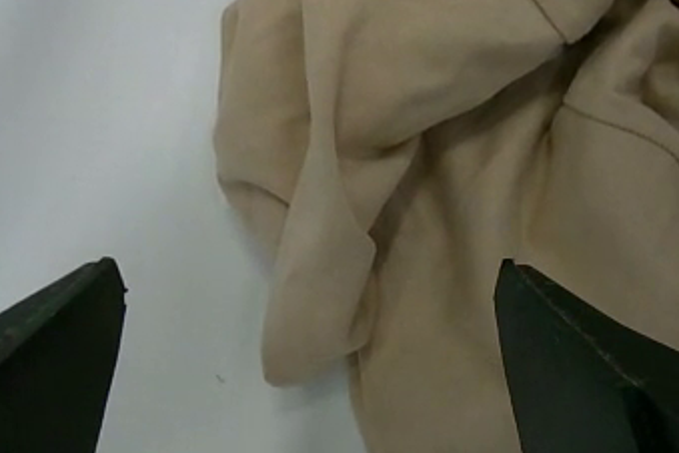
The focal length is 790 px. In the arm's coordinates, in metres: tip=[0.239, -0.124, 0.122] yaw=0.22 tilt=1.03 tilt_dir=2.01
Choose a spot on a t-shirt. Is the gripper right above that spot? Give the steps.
T-shirt: pixel (595, 43)
Going straight down, the gripper lands at: (442, 277)
Offset right in the picture ≈ 0.052 m
Offset up in the picture ≈ 0.063 m
Picture right, in the arm's axes = (cos(yaw), sin(yaw)) = (cos(0.22), sin(0.22)) = (0.976, 0.218)
Picture up, in the arm's axes = (-sin(yaw), cos(yaw)) = (-0.218, 0.976)
Move = offset right · picture right + offset up · picture up = 0.052 · (0.976, 0.218) + 0.063 · (-0.218, 0.976) = (0.037, 0.073) m
New position = tip + move = (0.239, -0.124) + (0.037, 0.073) = (0.276, -0.051) m
Distance to move = √(0.037² + 0.073²) = 0.082 m
Lined up (within 0.02 m)? 0.082 ≥ 0.02, so no
